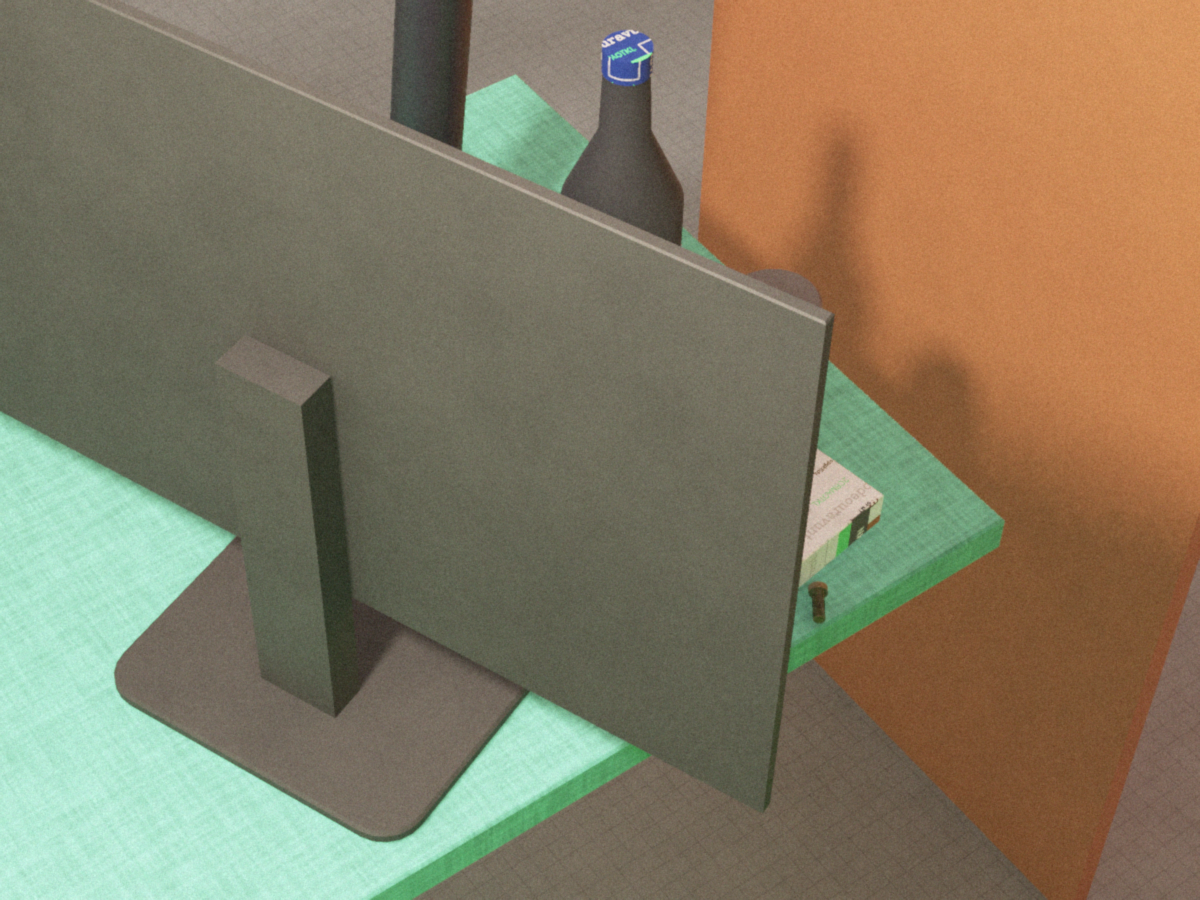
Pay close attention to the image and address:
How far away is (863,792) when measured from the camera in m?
2.17

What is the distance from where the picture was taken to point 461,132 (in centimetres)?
144.7

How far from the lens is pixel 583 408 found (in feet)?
3.58

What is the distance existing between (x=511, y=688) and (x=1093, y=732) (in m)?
0.70

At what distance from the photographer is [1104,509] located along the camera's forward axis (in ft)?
5.80

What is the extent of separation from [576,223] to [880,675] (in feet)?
4.07

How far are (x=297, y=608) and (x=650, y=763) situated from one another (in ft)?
3.04

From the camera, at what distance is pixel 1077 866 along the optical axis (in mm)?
2033

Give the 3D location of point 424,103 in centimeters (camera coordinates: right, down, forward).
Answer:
(-10.6, -21.0, 141.0)

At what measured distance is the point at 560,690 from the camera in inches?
49.88

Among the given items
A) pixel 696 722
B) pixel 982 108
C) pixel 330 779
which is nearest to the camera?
pixel 696 722

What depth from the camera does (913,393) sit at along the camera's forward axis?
191.8 cm

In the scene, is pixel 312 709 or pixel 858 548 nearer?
pixel 312 709

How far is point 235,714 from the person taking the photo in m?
1.38

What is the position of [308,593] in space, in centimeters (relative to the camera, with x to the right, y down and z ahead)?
(-16.2, 8.0, 129.6)

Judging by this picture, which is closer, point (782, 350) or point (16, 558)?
point (782, 350)

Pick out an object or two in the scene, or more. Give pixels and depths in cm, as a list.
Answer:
- bolt (818, 600): 144.3 cm

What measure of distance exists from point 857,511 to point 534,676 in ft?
0.96
